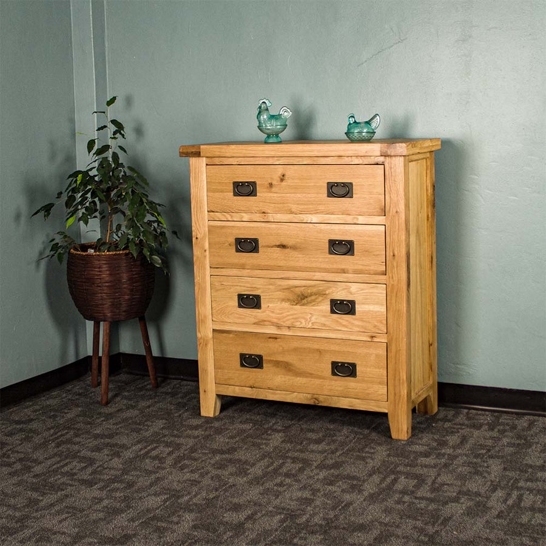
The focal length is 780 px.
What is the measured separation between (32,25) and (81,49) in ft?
0.87

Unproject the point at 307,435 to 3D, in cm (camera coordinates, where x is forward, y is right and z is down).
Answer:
(281, 13, 59)

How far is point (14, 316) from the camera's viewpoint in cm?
327

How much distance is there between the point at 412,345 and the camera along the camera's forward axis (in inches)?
111

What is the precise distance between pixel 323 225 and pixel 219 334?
61cm

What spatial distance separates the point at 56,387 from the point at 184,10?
174cm

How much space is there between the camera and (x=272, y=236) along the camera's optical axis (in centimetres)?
282

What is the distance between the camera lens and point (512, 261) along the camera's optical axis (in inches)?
116

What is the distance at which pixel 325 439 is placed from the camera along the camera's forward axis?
2.77 metres

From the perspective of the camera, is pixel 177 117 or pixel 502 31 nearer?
pixel 502 31

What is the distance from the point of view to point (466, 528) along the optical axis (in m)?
2.12

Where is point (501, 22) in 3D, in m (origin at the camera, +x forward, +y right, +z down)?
(2.83, 0.83, -0.92)

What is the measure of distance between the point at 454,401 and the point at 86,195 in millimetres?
1736

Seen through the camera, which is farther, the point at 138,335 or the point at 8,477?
the point at 138,335

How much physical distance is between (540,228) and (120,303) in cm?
168

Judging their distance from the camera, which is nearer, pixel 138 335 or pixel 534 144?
pixel 534 144

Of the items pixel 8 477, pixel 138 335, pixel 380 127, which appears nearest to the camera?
pixel 8 477

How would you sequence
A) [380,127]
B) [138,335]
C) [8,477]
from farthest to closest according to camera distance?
1. [138,335]
2. [380,127]
3. [8,477]

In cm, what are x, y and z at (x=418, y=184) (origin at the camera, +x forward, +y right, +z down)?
(280, 52, -32)

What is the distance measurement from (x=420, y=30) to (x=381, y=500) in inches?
68.5

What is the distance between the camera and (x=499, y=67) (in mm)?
2855

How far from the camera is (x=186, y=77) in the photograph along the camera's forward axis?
3.37 meters

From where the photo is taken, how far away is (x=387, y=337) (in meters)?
2.72
